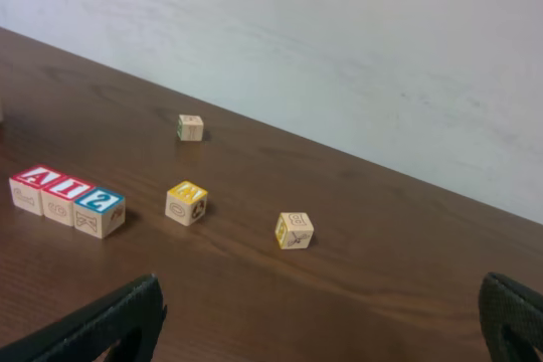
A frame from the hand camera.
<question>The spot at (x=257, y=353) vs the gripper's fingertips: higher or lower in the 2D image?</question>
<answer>lower</answer>
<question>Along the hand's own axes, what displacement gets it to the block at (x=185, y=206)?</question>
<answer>13.3 cm to the left; 9.1 cm down; 21.6 cm forward</answer>
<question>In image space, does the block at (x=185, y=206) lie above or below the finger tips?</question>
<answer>above</answer>
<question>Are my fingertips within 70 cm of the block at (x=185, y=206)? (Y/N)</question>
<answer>Y</answer>
